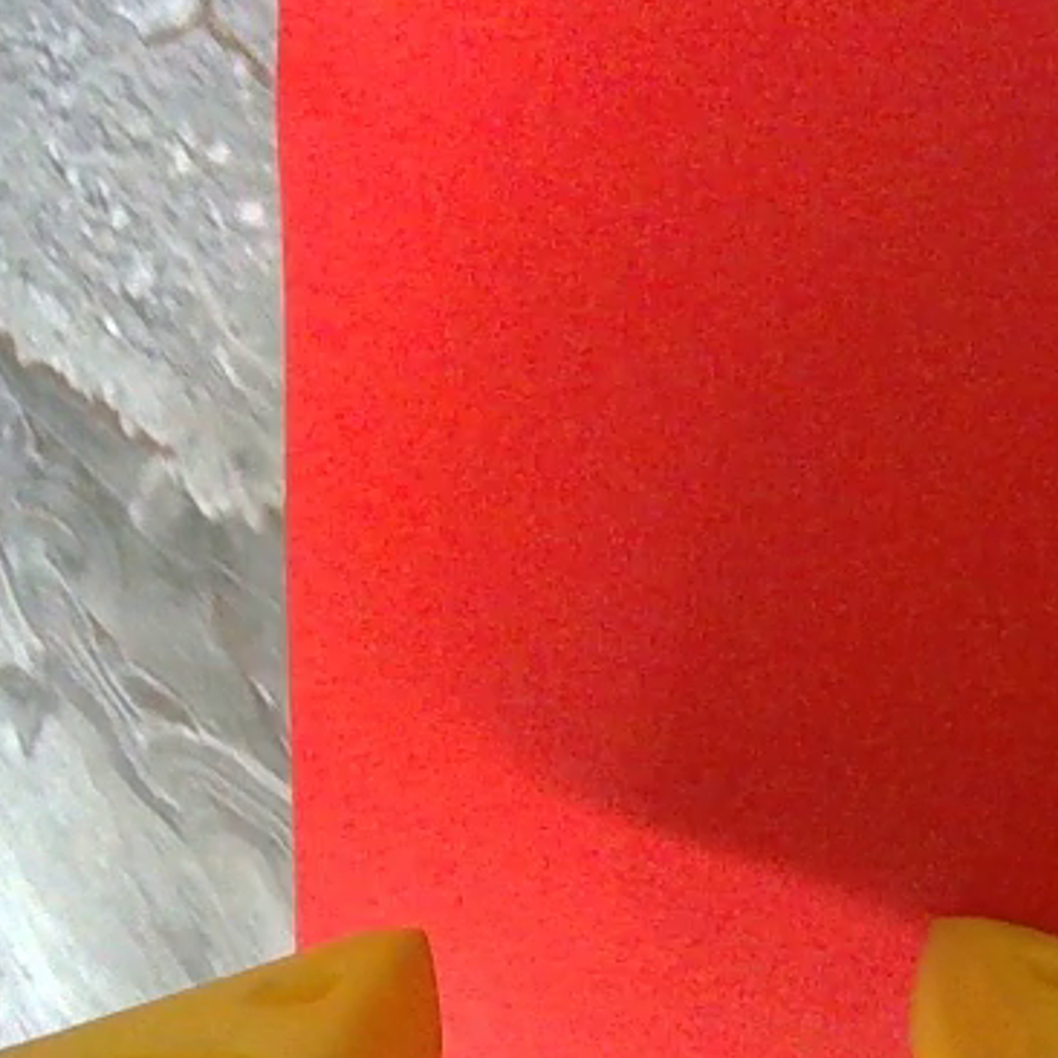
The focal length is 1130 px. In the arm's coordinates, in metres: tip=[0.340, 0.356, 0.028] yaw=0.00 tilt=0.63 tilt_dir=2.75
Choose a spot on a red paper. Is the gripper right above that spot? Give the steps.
Red paper: at (862, 287)
Where the gripper would land: (750, 924)
Error right in the picture ≈ 0.011 m
Error up in the picture ≈ 0.055 m
Picture right, in the arm's axes = (cos(yaw), sin(yaw)) = (cos(0.00), sin(0.00)) = (1.000, 0.000)
Picture up, in the arm's axes = (-sin(yaw), cos(yaw)) = (0.000, 1.000)
Move = error right × picture right + error up × picture up = 0.011 × (1.000, 0.000) + 0.055 × (0.000, 1.000) = (0.011, 0.055) m
New position = tip + move = (0.340, 0.356) + (0.011, 0.055) = (0.351, 0.411) m
Length of the move = √(0.011² + 0.055²) = 0.056 m
Lined up (within 0.02 m)? 0.056 ≥ 0.02, so no
